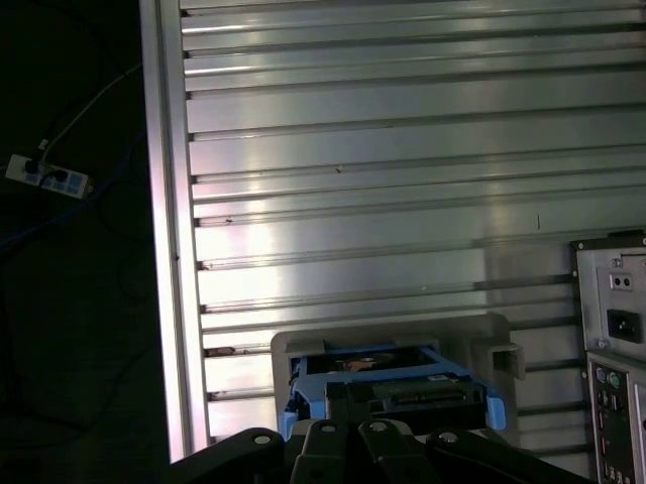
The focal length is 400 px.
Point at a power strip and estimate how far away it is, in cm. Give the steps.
Pixel: (77, 187)
Endpoints: (46, 188), (53, 165)
Apparent span = sqrt((53 - 46)^2 + (188 - 165)^2) = 24 px
Physical span ≈ 7.1 cm
Distance = focal length * physical span / apparent span = 400 * 7.1 / 24 = 118.3 cm
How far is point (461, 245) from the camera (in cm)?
37.2
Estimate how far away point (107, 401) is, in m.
1.168
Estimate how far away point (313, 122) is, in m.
0.374
